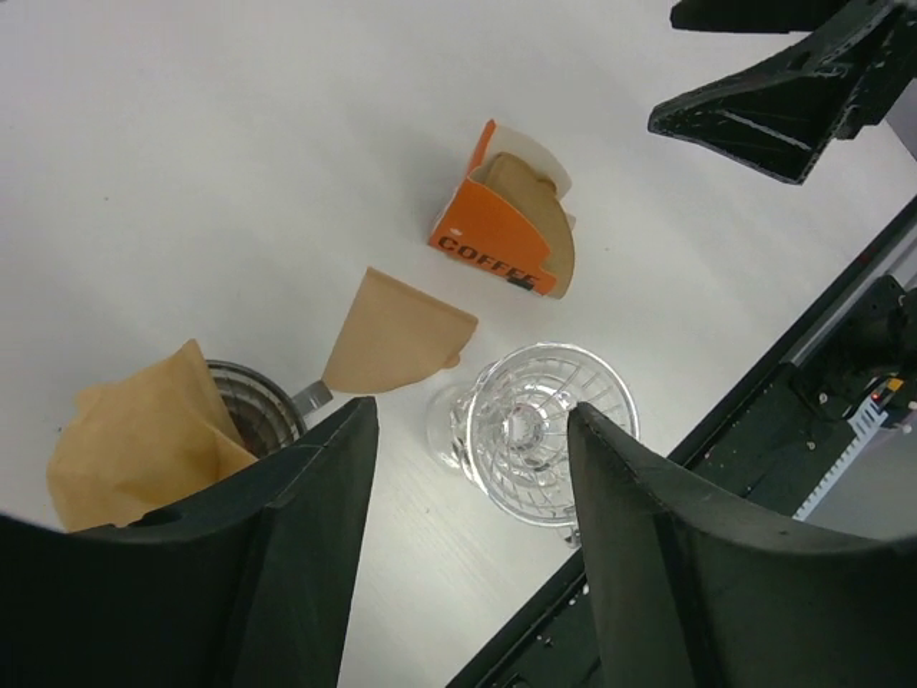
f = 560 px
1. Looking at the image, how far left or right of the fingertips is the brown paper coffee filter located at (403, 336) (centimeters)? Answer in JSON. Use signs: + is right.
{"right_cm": -6.2}
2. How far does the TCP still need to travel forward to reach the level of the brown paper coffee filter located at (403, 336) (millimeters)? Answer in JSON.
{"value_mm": 260}
